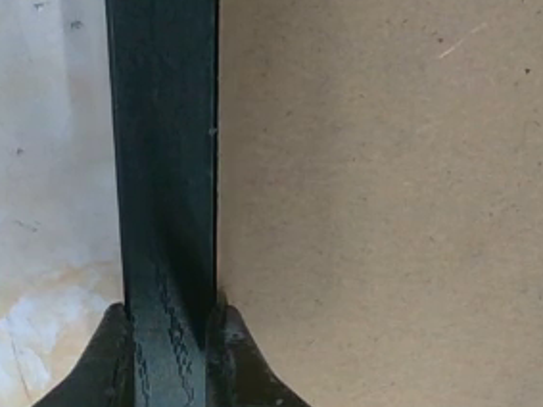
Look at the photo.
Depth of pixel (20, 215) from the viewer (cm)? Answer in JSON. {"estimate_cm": 14.2}
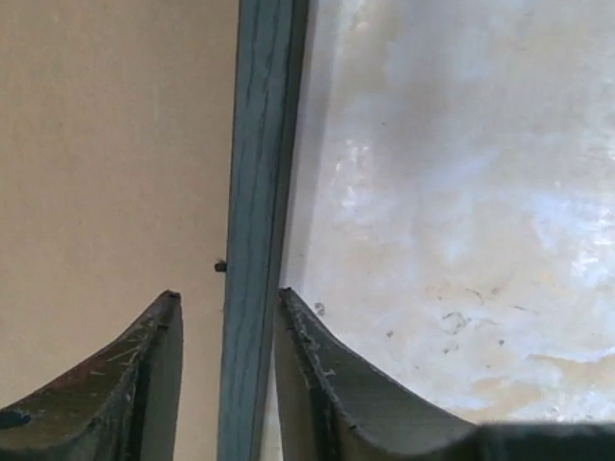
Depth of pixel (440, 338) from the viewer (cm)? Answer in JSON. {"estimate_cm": 20.9}
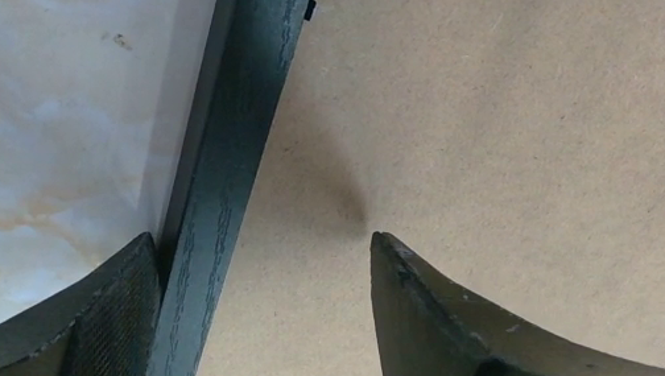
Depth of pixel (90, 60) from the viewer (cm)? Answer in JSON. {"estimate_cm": 11.6}
